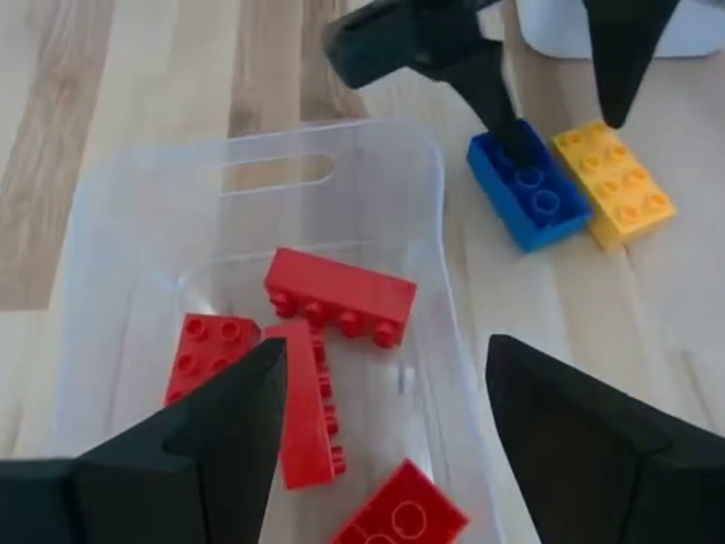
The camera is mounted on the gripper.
**Suppose the blue block at pixel (538, 201) moved straight down the image without any sideways drift. Would it end up in the right half of the frame?
A: yes B: no**
A: yes

**Along the camera's left-right direction, which way would the blue block at pixel (538, 201) have to move to get closer to the red block at pixel (323, 289): right or left?
A: right B: left**
B: left

